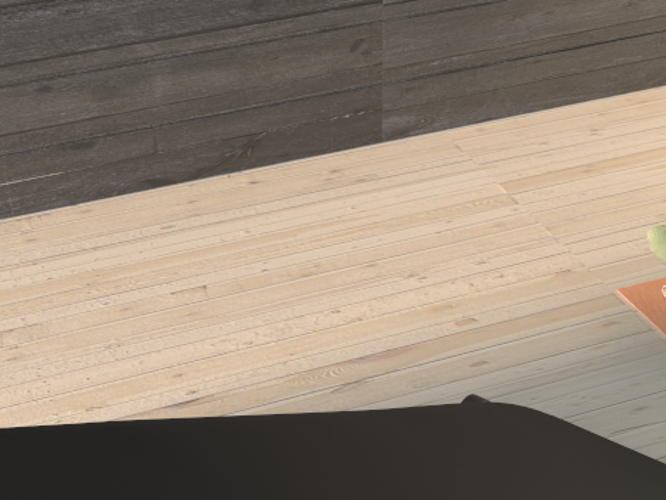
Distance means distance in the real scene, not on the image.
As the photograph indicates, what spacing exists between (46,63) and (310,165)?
0.54 m

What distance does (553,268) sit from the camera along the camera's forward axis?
2106 millimetres

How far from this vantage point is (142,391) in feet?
6.04

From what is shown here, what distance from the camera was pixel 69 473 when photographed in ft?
2.74

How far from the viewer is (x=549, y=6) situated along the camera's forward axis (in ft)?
8.19

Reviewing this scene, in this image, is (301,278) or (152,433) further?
(301,278)

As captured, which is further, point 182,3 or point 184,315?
point 182,3

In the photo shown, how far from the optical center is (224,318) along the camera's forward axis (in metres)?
2.00

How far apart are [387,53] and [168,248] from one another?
58 centimetres

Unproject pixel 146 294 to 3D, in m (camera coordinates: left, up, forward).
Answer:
(0.30, -0.07, 2.06)

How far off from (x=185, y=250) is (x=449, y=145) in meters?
0.61

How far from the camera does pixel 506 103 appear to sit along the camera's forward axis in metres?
2.57

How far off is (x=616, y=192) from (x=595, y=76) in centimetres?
39

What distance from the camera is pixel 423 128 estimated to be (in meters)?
2.52

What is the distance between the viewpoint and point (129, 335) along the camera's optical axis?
196cm

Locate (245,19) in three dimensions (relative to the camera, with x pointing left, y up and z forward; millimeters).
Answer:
(155, 407, 2270)

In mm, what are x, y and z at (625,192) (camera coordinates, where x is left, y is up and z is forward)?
(-527, 102, 2318)

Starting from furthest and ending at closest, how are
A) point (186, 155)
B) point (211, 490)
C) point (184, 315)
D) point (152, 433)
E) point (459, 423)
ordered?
point (186, 155) → point (184, 315) → point (459, 423) → point (152, 433) → point (211, 490)

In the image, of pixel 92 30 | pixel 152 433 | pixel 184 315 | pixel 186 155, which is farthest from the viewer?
pixel 186 155

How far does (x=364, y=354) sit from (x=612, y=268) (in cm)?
47

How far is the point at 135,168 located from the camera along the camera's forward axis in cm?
233

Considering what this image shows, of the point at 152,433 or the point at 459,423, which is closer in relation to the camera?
the point at 152,433

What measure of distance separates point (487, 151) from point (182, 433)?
156cm
